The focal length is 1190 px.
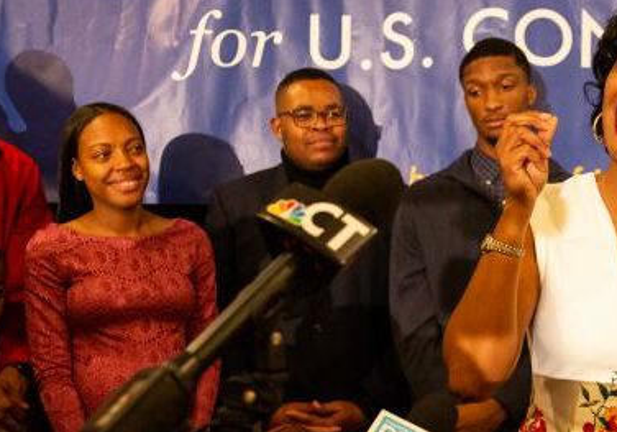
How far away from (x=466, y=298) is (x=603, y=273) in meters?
0.29

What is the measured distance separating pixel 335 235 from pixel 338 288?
2.39 metres

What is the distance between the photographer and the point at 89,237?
11.1 ft

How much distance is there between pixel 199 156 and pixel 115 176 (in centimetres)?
56

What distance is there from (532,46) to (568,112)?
0.24m

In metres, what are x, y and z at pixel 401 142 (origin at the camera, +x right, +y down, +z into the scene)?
(0.30, -0.24, 3.90)

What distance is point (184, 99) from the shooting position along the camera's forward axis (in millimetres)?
4010

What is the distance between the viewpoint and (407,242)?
354 centimetres

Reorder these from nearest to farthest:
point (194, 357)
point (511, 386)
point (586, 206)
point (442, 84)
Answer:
point (194, 357) → point (586, 206) → point (511, 386) → point (442, 84)

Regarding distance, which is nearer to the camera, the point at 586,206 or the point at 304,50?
the point at 586,206

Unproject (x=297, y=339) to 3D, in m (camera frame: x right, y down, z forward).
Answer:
(-0.03, 0.35, 3.40)

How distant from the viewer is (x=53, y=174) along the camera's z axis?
4073 mm

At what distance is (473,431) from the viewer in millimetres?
3074

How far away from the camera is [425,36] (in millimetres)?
3867

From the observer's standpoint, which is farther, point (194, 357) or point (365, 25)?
point (365, 25)

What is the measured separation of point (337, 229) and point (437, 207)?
90.6 inches

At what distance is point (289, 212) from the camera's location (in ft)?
4.25

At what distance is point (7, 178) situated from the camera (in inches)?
147

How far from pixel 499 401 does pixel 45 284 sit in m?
1.28

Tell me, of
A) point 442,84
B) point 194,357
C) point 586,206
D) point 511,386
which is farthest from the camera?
point 442,84

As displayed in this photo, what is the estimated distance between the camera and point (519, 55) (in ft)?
11.9

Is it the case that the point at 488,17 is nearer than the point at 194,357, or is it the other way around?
the point at 194,357

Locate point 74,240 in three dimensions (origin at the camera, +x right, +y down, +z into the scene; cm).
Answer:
(-64, 7, 338)
